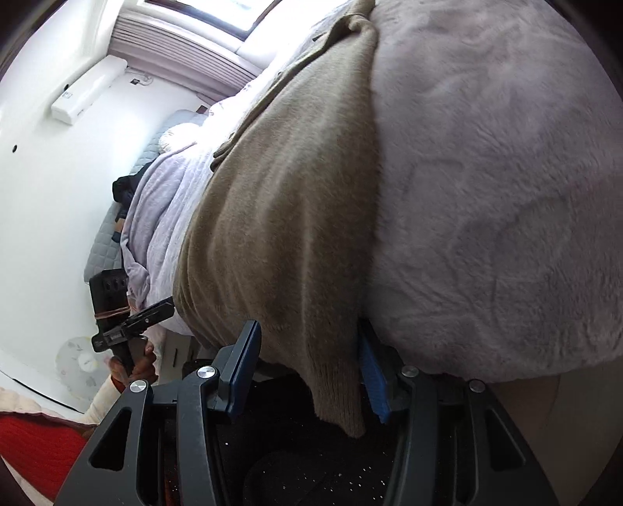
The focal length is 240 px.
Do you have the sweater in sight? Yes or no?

Yes

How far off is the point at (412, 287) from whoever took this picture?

8.5 cm

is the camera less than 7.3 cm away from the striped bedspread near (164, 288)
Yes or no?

No striped bedspread in this image

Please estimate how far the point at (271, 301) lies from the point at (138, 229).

120.4 cm

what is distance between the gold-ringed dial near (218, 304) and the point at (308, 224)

Not in this picture

